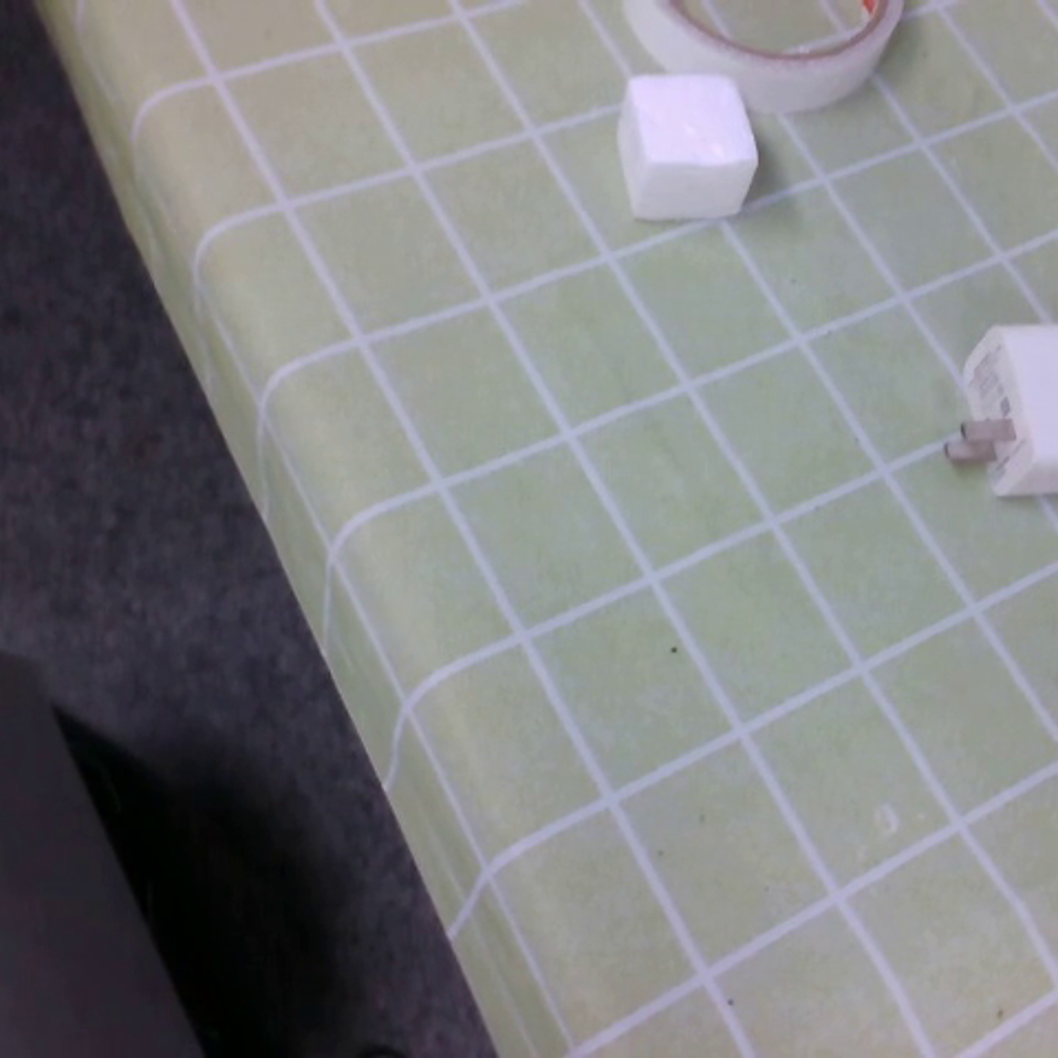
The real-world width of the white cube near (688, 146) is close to 4.0 cm.
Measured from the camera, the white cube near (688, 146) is 38.0 cm away.
